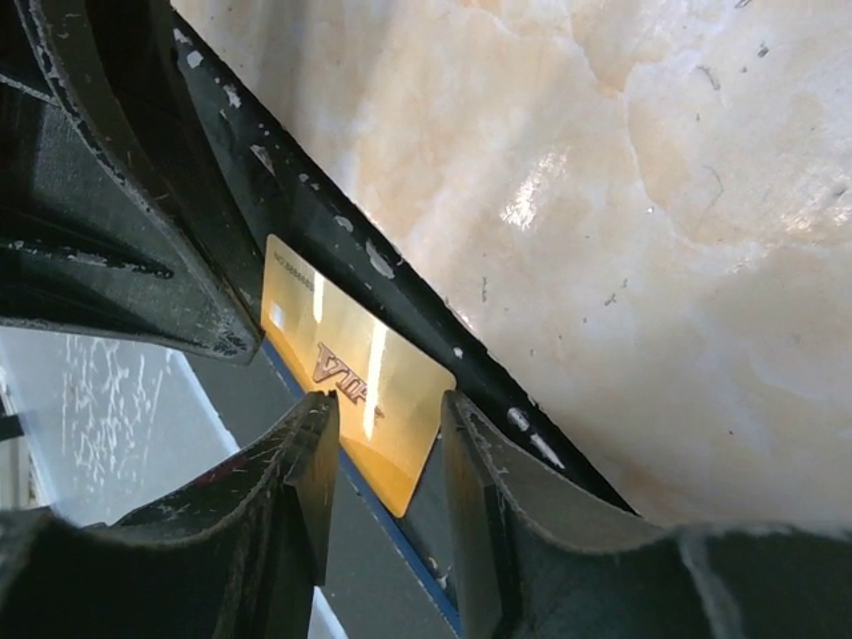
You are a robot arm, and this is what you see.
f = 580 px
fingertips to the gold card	32 mm
